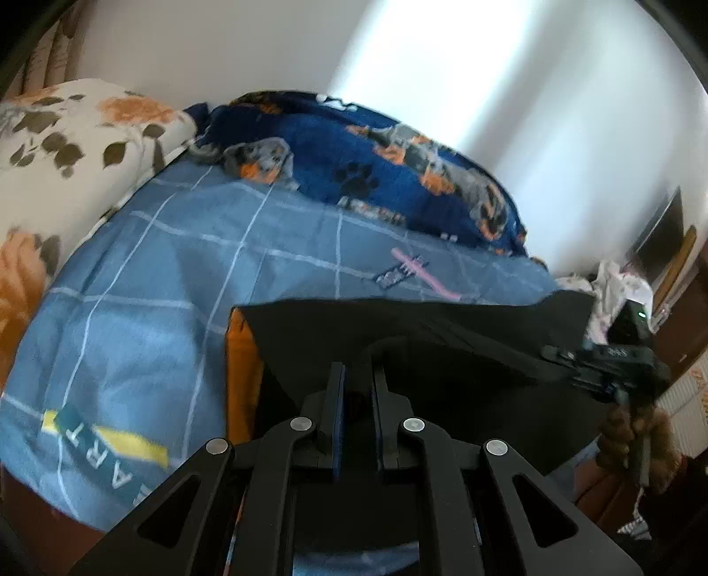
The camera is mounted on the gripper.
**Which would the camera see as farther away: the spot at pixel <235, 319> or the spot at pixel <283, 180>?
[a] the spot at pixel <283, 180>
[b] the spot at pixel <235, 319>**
[a] the spot at pixel <283, 180>

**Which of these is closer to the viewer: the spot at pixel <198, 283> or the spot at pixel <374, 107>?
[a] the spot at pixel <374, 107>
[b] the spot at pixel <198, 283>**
[b] the spot at pixel <198, 283>

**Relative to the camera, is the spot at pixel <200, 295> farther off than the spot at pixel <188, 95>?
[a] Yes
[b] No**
[b] No

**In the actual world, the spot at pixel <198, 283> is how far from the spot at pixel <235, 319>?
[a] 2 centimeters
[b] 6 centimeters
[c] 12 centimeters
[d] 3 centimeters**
[b] 6 centimeters

